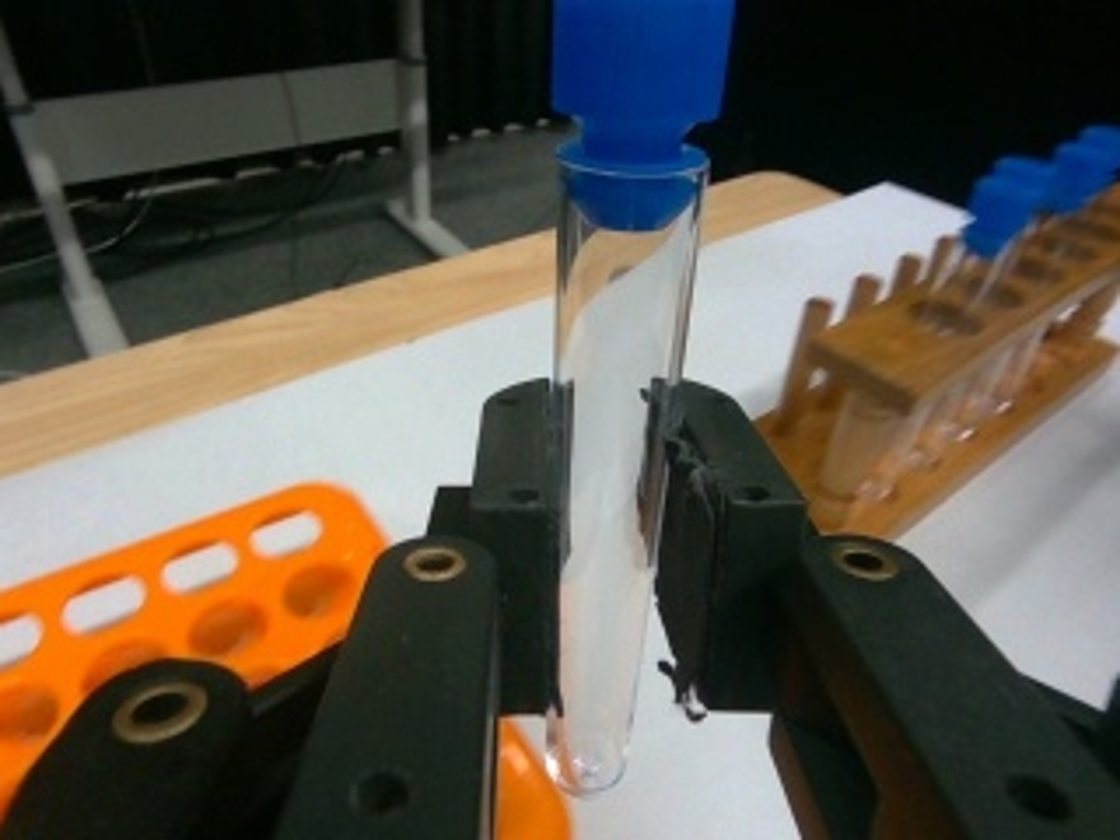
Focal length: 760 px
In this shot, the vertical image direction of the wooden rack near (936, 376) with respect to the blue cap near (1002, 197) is down.
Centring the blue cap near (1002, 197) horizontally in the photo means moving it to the left.
